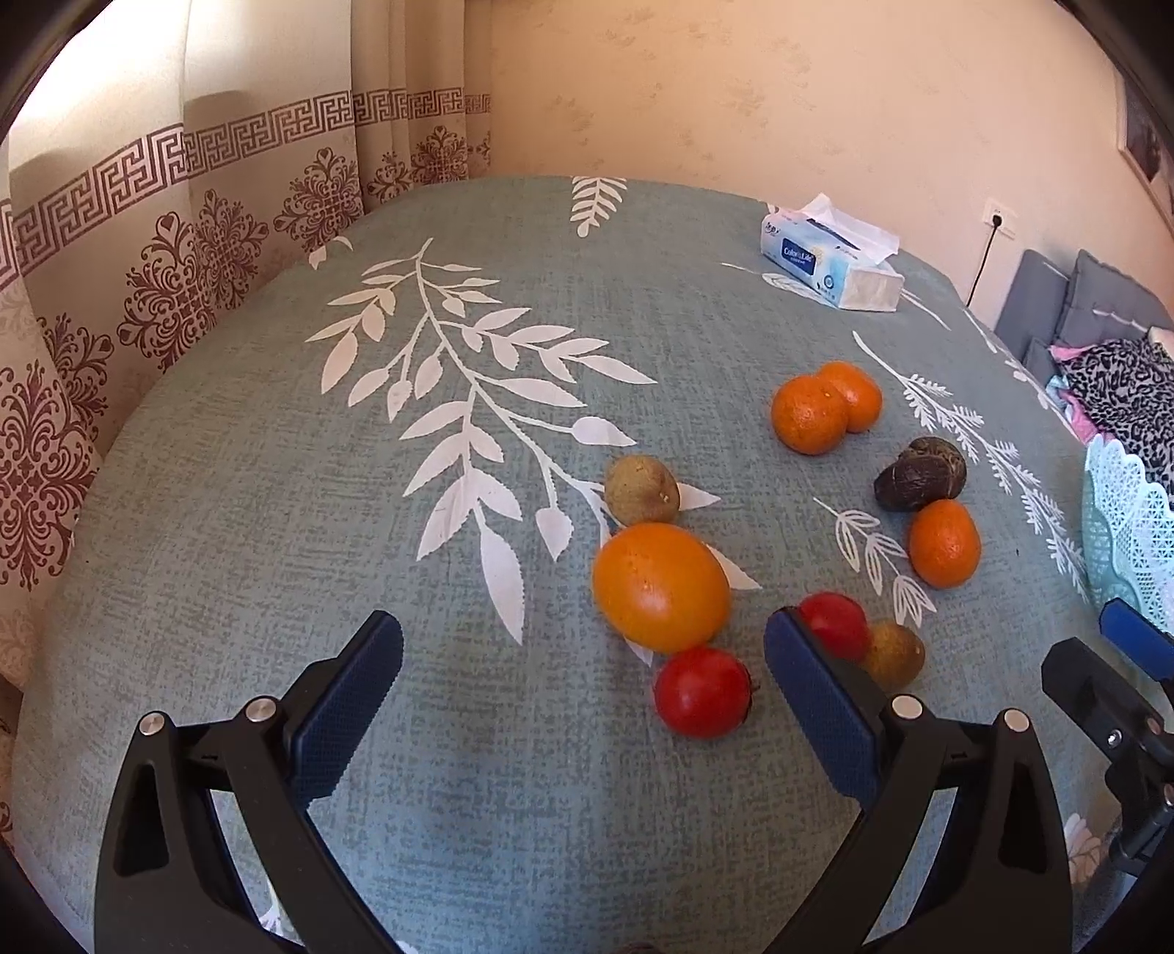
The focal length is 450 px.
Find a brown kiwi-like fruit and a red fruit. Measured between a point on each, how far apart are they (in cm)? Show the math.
Brown kiwi-like fruit: pixel (642, 489), depth ≈ 15.7 cm
Red fruit: pixel (702, 692), depth ≈ 10.8 cm
Gap across the image ≈ 5.4 cm
Depth gap = 15.7 − 10.8 = 4.9 cm
Straight-line distance = √(gap across the image² + depth gap²) = √(5.4² + 4.9²) = 7.3 cm
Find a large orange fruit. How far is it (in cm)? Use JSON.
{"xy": [660, 587], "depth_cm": 12.2}
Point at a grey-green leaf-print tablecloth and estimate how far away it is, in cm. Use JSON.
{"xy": [257, 514], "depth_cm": 15.6}
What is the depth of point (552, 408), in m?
0.21
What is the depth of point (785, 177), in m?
0.87
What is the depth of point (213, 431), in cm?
17.9
